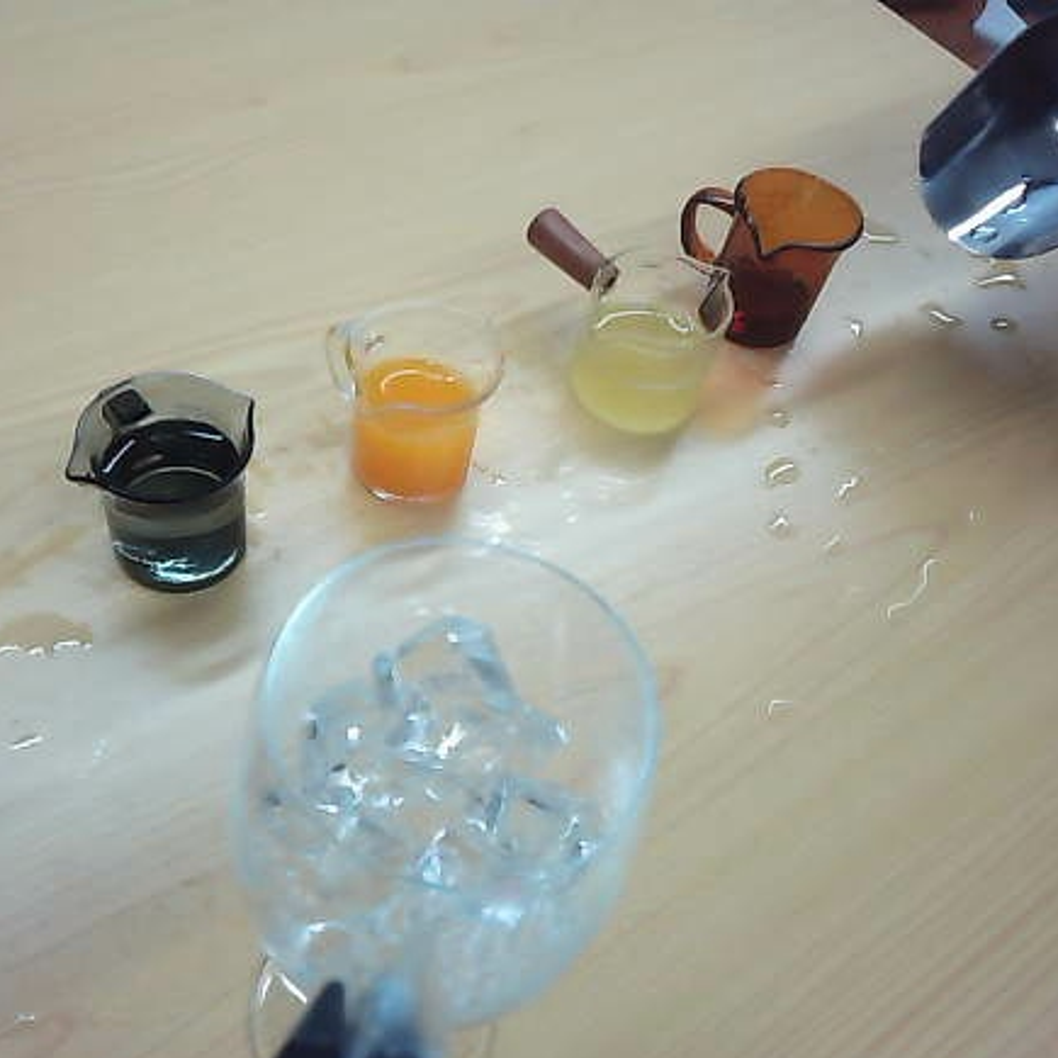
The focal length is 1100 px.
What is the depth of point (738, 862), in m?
0.382
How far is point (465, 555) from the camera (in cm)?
44.0
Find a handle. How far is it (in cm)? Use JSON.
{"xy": [558, 242], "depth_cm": 49.2}
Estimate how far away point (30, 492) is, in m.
0.431
